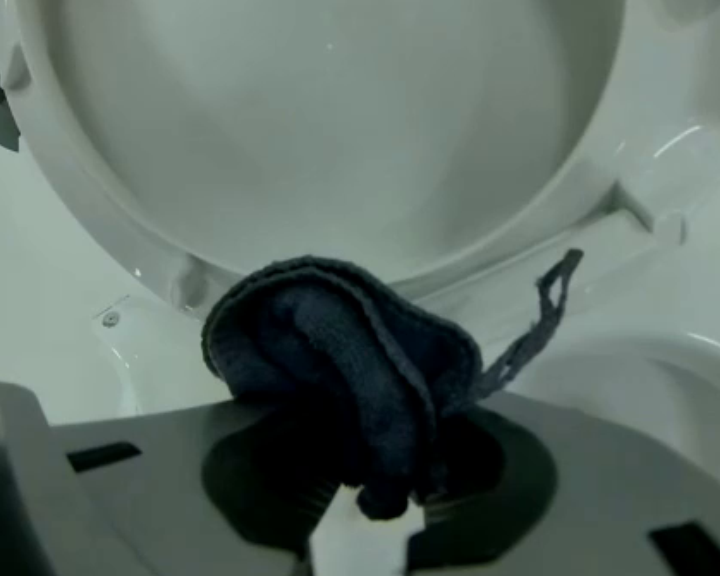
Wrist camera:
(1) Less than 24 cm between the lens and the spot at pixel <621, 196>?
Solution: yes
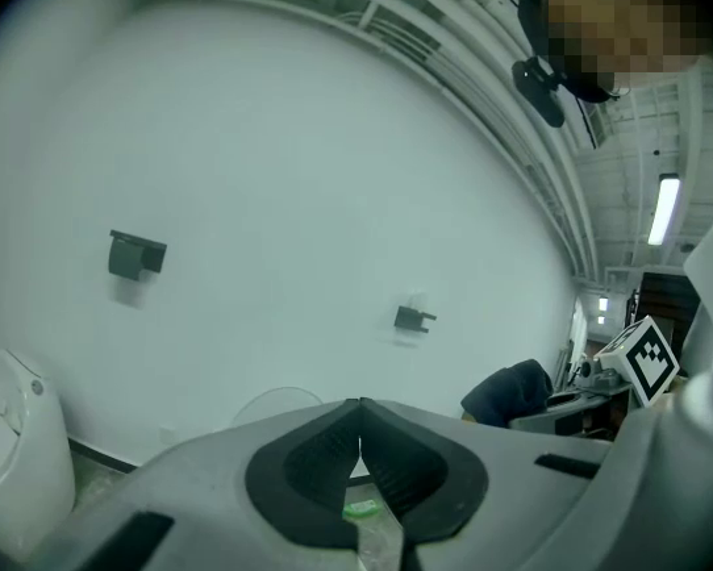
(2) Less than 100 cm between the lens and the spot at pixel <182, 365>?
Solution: yes
